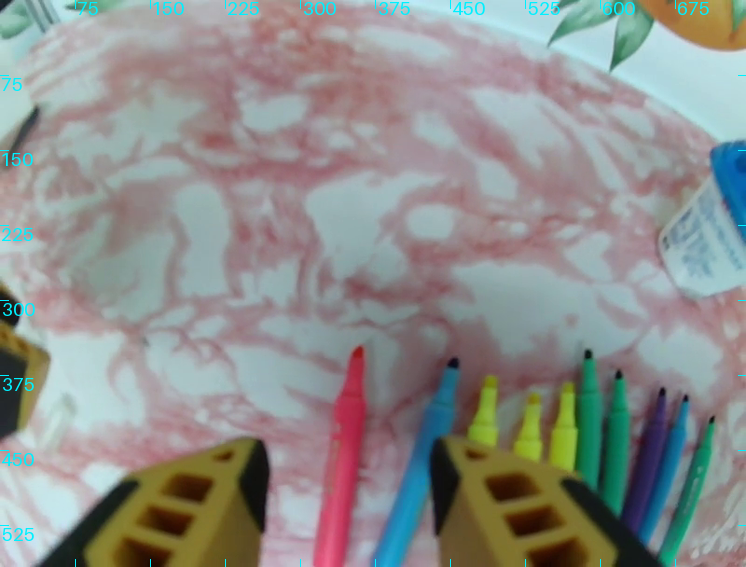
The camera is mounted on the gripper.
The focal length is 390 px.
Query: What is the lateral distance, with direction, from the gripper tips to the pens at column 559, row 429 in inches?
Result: Looks like 4.2in to the right.
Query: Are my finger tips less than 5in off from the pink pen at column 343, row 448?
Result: yes
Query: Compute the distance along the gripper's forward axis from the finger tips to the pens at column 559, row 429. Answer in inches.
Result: 2.1in ahead.
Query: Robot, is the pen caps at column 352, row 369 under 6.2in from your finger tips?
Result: yes
